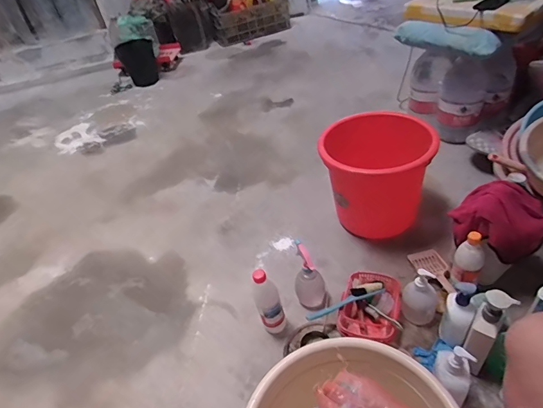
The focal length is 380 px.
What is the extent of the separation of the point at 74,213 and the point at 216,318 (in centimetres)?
86.6

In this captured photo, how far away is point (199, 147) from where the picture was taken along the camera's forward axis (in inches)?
70.93

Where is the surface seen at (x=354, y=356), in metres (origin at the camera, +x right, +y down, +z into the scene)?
(0.147, 0.269, 0.653)

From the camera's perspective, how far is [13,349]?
1.091 m

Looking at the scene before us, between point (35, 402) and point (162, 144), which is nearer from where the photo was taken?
point (35, 402)

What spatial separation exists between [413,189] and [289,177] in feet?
2.148

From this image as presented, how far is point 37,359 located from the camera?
3.428ft

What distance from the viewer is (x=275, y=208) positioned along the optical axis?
146.5cm

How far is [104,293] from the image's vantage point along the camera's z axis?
123.0 centimetres

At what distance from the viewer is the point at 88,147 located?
202.9 centimetres

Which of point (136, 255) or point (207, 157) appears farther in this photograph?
point (207, 157)

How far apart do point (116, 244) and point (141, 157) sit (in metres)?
0.538

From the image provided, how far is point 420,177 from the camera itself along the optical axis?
3.359ft

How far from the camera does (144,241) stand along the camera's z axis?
55.00 inches

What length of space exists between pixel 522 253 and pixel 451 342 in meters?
0.282

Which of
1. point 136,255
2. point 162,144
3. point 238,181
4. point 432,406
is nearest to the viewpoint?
point 432,406

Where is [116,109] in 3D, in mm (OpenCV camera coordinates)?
(-922, -560, 2292)

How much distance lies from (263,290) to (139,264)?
0.612 meters

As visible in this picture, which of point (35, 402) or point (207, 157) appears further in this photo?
point (207, 157)

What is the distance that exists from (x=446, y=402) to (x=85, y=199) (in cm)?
154.4

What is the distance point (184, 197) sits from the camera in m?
1.517

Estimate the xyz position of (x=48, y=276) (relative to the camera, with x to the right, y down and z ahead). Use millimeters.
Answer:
(-771, 251, 1326)

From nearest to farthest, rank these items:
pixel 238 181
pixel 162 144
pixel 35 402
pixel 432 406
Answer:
pixel 432 406 → pixel 35 402 → pixel 238 181 → pixel 162 144
